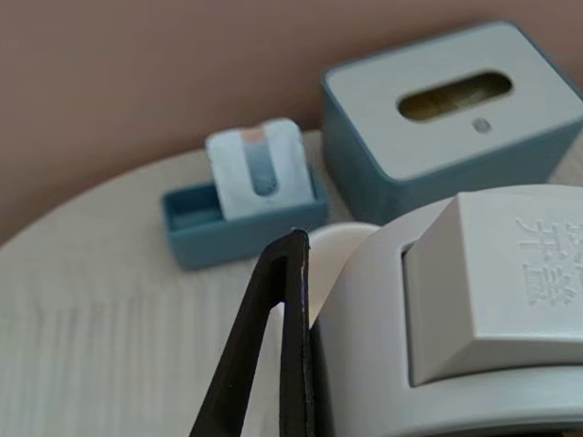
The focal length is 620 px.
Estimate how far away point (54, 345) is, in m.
0.448
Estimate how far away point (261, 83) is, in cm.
51.5
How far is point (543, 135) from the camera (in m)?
0.457
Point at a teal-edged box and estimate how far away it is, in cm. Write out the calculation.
Location: (453, 113)
Edges: (323, 152), (575, 87)
Size in the image = √((575 − 323)² + (152 − 87)²) = 260 px
Physical size ≈ 20.2 cm
Distance from the camera = focal length × physical size / size in the image = 620 × 20.2 / 260 = 48.2 cm
